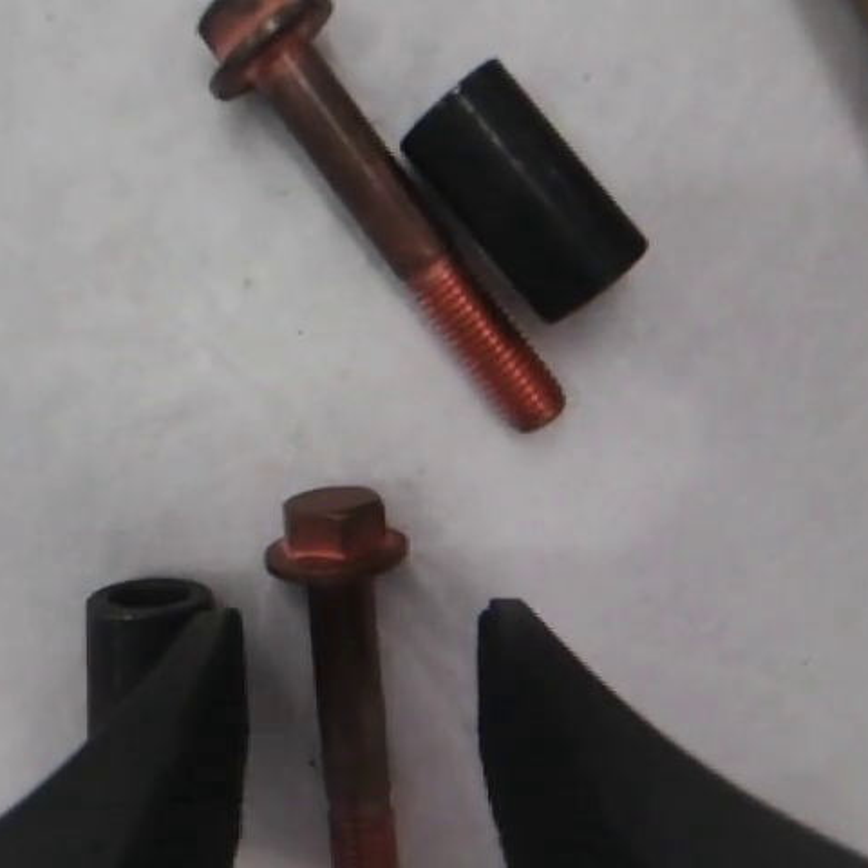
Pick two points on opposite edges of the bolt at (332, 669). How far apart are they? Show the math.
True size ≈ 4.6 cm
Edges: (328, 799), (339, 489)
Size in pixels = sqrt((339 - 328)^2 + (799 - 489)^2) = 310 px
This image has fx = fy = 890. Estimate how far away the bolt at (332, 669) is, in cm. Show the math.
Distance = focal length * true size / size in pixels = 890 * 4.6 / 310 = 13.2 cm
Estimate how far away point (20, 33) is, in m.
0.129
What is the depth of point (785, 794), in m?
0.142
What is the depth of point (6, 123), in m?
0.130
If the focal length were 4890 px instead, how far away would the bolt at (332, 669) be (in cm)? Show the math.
Distance = focal length * true size / size in pixels = 4890 * 4.6 / 310 = 72.6 cm
